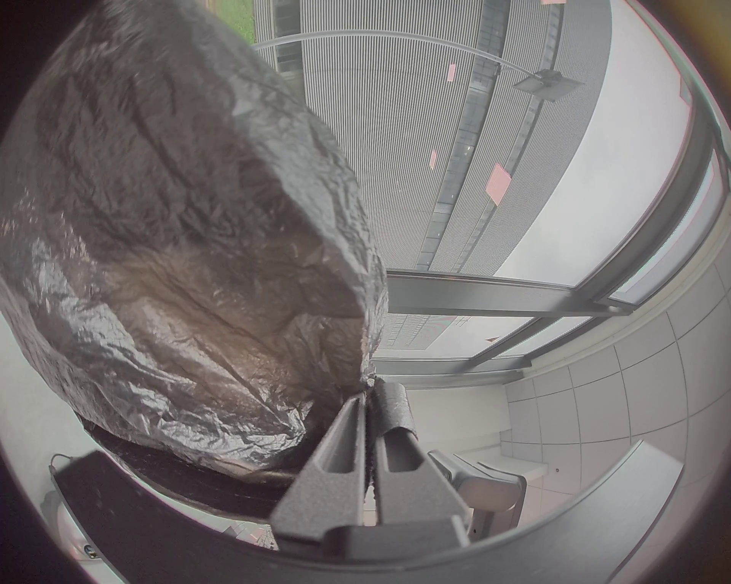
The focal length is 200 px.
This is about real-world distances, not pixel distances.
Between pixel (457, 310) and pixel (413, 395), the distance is 1.912 m.
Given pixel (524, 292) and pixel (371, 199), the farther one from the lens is pixel (524, 292).
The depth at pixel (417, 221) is 0.640 m.
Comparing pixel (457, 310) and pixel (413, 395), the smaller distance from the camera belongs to pixel (457, 310).
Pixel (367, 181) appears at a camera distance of 0.516 m.
